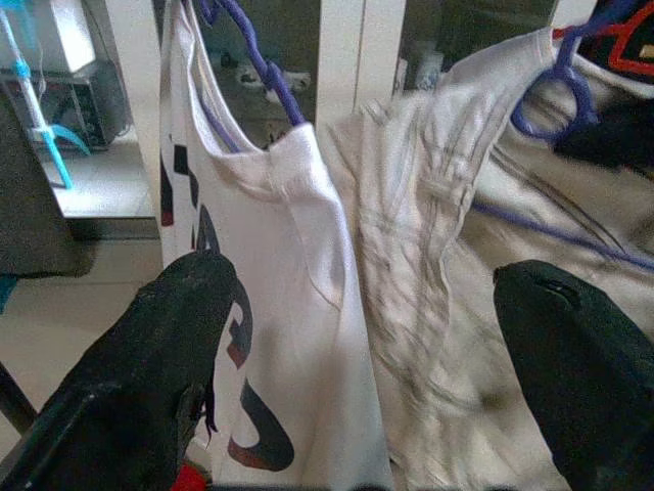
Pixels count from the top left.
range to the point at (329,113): 66.6 cm.
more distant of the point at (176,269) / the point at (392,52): The point at (392,52).
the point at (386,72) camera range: 63.7 cm.
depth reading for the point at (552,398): 7.8 cm.
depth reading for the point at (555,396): 7.8 cm.
